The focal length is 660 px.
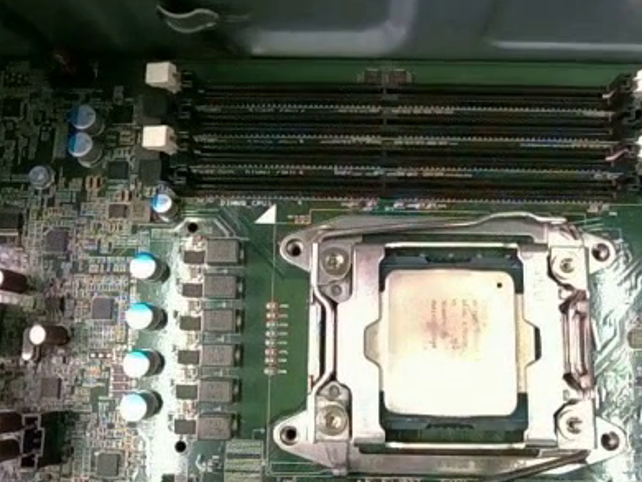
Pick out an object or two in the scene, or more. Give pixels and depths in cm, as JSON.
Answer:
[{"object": "cpu cover", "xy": [572, 328], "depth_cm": 19.0}]

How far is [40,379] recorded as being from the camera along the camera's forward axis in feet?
0.651

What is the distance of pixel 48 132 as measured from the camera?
0.697 ft

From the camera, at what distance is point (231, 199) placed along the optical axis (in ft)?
0.676

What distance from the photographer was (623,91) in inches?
7.64

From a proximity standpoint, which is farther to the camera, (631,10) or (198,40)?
(198,40)

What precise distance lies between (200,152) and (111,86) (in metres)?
0.040

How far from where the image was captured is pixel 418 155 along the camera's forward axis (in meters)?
0.204

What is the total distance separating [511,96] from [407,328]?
0.081m

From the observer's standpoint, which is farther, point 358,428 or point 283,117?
point 283,117

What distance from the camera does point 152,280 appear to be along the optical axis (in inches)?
7.89

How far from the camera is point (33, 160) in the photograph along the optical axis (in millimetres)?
211

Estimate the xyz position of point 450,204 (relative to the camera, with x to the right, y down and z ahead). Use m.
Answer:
(0.040, -0.011, 0.202)

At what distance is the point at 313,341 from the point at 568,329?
0.246 feet

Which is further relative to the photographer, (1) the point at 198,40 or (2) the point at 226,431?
(1) the point at 198,40

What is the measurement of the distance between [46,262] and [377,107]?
0.115 m

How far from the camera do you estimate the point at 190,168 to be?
0.200m

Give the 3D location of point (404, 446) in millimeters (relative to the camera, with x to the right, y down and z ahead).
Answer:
(24, 59, 186)
